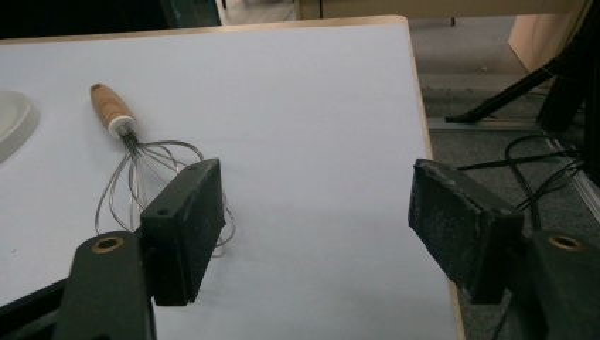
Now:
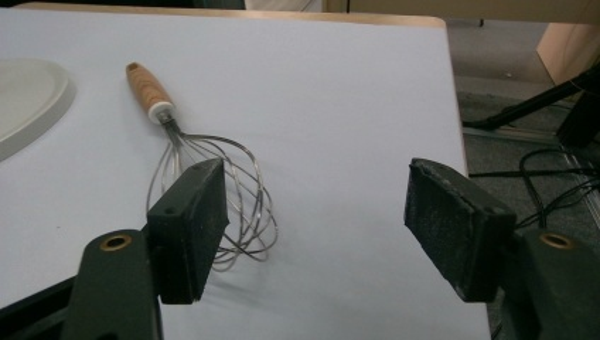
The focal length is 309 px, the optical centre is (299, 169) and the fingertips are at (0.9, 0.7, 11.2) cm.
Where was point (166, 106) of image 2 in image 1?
[126, 120]
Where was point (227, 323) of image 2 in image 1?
[185, 326]
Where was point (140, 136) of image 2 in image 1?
[102, 152]
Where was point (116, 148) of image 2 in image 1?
[77, 166]
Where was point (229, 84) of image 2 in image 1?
[194, 94]
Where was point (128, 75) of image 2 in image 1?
[91, 96]
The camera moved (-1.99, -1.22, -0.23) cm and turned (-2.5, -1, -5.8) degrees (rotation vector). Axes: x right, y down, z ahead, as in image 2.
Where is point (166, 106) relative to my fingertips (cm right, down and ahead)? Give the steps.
Match in image 1: (126, 120)
Lens distortion: small
Without the rotation = (126, 120) rotated by (2.5, 1, 5.8) degrees = (138, 90)
Parallax in x = 138 − 166 = -28 px
Pixels from centre = 138 − 299 = -161 px
Depth = (focal length × move right − pixels from centre × move ahead) / parallax = (309 × (-1.99) − (-161) × (-0.23)) / (-28) = (-614.91 − 37.03) / (-28) = -651.94 / (-28) = 23.3 cm
Right of the camera = (x − centre x) × depth / focal length = (166 − 299) × 23.3 / 309 = -10.0 cm
Down from the camera = (y − centre y) × depth / focal length = (106 − 169) × 23.3 / 309 = -4.8 cm
From the fingertips = (right, down, depth) − fingertips = (-10.0, -4.8, 23.3) − (0.9, 0.7, 11.2) = (-10.9, -5.5, 12.1) cm
Would the fingertips close on that exact spot? no
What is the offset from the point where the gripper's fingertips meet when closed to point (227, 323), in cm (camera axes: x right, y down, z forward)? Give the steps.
Match in image 1: (185, 326)
Lens distortion: small
Without the rotation = (185, 326) rotated by (2.5, 1, 5.8) degrees = (179, 297)
Parallax in x = 179 − 227 = -48 px
Pixels from centre = 179 − 299 = -120 px
Depth = (focal length × move right − pixels from centre × move ahead) / parallax = (309 × (-1.99) − (-120) × (-0.23)) / (-48) = (-614.91 − 27.6) / (-48) = -642.51 / (-48) = 13.4 cm
Right of the camera = (x − centre x) × depth / focal length = (227 − 299) × 13.4 / 309 = -3.1 cm
Down from the camera = (y − centre y) × depth / focal length = (323 − 169) × 13.4 / 309 = 6.7 cm
From the fingertips = (right, down, depth) − fingertips = (-3.1, 6.7, 13.4) − (0.9, 0.7, 11.2) = (-4.0, 6.0, 2.2) cm
Would the fingertips close on that exact spot? no
